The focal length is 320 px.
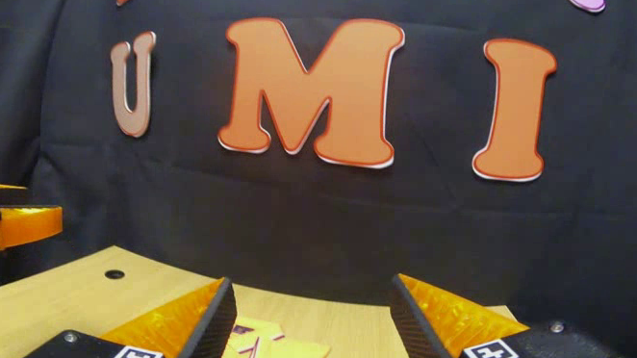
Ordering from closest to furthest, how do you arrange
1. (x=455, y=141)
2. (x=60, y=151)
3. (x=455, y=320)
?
(x=455, y=320)
(x=455, y=141)
(x=60, y=151)

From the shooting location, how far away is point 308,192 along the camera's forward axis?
60.4cm

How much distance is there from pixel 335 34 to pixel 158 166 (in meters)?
0.52

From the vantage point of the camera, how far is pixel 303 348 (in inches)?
18.43

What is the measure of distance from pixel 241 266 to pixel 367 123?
45.5 centimetres

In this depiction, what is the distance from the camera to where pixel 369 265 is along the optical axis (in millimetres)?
621

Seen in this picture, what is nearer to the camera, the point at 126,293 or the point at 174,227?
the point at 126,293

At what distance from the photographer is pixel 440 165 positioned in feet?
1.77

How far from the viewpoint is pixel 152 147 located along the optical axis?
0.66 meters

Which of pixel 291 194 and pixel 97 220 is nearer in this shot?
pixel 291 194

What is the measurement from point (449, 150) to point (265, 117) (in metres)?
0.36

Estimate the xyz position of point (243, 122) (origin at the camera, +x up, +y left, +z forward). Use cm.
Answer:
(12.5, 14.8, 59.1)

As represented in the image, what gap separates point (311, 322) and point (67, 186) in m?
0.79

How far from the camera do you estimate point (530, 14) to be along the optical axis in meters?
0.44

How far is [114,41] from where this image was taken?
0.64m

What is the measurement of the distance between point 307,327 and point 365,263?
19.2 centimetres

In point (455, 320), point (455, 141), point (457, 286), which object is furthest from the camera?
point (457, 286)

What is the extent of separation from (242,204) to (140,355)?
1.906ft

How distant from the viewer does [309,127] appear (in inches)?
22.36

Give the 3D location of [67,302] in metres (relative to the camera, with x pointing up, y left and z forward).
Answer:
(-0.303, 0.494, 0.420)

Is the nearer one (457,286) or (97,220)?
(457,286)

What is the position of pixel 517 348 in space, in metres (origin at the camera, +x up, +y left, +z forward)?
(-0.062, -0.062, 0.067)

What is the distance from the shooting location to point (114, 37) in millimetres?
635
